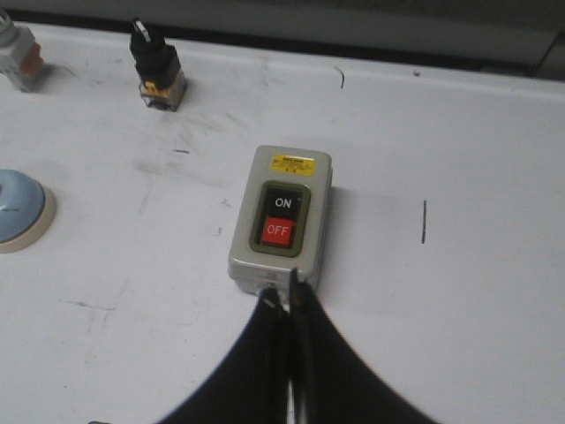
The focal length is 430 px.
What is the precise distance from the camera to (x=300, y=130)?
38.2 centimetres

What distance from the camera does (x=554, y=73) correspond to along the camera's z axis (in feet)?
1.330

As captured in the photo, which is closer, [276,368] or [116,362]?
[276,368]

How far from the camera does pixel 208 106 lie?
0.398 metres

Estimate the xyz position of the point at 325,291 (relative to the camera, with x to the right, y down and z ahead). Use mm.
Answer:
(32, 64, 309)

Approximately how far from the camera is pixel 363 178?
1.167ft

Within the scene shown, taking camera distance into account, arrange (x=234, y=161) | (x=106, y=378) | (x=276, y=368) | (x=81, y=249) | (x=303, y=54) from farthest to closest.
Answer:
(x=303, y=54) → (x=234, y=161) → (x=81, y=249) → (x=106, y=378) → (x=276, y=368)

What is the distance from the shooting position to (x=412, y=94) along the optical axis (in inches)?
15.70

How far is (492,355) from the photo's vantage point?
0.934 feet

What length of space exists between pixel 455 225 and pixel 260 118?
0.611ft

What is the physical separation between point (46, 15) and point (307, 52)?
27.5cm

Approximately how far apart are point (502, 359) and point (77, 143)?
367 millimetres

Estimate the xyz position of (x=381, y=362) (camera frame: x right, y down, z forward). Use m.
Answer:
(0.066, 0.104, 0.284)

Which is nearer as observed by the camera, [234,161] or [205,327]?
[205,327]

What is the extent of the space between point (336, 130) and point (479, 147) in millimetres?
120

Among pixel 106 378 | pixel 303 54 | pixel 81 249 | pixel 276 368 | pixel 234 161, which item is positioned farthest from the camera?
pixel 303 54

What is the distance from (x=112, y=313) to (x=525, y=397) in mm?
274

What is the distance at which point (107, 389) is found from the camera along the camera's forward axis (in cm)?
27.9

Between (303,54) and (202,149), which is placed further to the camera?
(303,54)

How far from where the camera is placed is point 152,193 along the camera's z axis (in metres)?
0.352

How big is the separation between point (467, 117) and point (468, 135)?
0.019 metres

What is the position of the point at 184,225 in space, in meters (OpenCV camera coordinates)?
(-0.074, 0.019, 0.337)

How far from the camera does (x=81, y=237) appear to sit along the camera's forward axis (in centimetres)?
33.4
